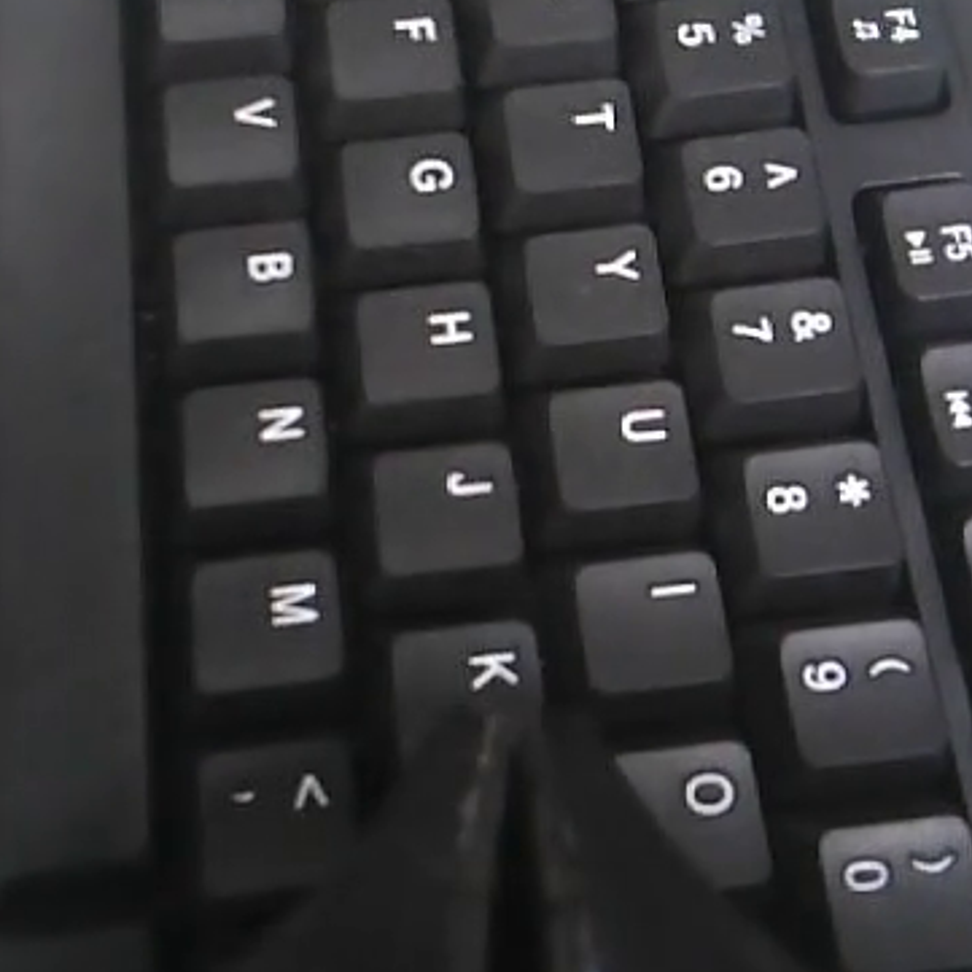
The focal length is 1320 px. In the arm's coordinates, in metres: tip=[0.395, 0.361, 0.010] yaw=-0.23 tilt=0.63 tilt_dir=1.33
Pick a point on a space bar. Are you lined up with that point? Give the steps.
Space bar: at (63, 787)
Going straight down, the gripper lands at: (511, 879)
Offset right in the picture ≈ -0.042 m
Offset up in the picture ≈ 0.008 m
Picture right, in the arm's axes = (cos(yaw), sin(yaw)) = (cos(-0.23), sin(-0.23)) = (0.974, -0.228)
Picture up, in the arm's axes = (-sin(yaw), cos(yaw)) = (0.228, 0.974)
Move = offset right · picture right + offset up · picture up = -0.042 · (0.974, -0.228) + 0.008 · (0.228, 0.974) = (-0.039, 0.017) m
Target = tip + move = (0.395, 0.361) + (-0.039, 0.017) = (0.356, 0.378) m
Distance to move = √((-0.039)² + 0.017²) = 0.043 m
Lined up (within 0.02 m)? 0.043 ≥ 0.02, so no
